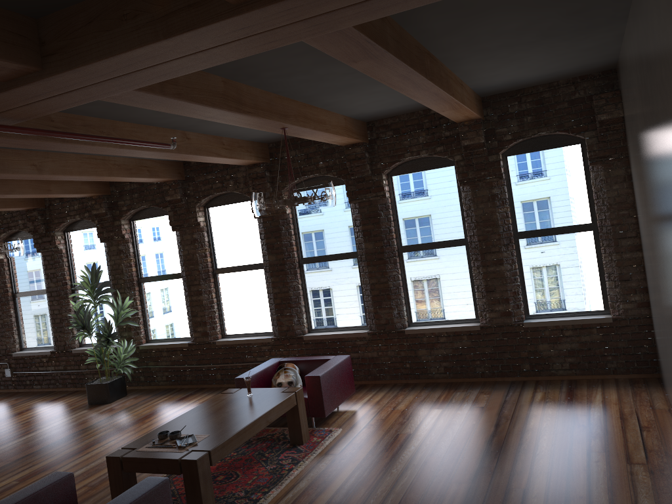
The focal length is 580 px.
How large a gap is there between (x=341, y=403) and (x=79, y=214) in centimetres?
548

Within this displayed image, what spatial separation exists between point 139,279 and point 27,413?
2.50 meters

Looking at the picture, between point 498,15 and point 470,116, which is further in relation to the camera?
point 470,116

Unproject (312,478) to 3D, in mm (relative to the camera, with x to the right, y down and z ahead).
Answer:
(-206, 2177, 4991)

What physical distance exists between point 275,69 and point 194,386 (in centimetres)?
586

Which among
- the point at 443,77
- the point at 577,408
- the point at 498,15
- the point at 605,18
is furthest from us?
the point at 577,408

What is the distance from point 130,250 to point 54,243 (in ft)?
5.00

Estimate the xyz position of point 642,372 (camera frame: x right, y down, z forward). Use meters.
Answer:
(3.37, 1.62, 6.39)

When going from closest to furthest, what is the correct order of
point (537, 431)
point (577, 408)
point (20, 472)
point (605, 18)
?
point (605, 18), point (537, 431), point (577, 408), point (20, 472)

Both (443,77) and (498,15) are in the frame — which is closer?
(498,15)

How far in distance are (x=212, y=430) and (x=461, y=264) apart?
3732mm

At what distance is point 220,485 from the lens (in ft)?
16.6

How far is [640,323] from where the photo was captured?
6.37m

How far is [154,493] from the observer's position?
3.78 m

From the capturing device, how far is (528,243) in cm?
696

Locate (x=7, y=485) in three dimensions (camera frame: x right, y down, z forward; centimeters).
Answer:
(-331, 262, 585)

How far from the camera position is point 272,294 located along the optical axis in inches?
323

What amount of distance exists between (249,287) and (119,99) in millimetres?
5092

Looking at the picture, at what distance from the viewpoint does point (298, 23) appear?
2.74 meters

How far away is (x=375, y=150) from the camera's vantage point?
7442 mm

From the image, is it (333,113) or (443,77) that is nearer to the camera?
(443,77)

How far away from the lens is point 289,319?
8.10 metres

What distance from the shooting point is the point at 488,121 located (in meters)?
6.87
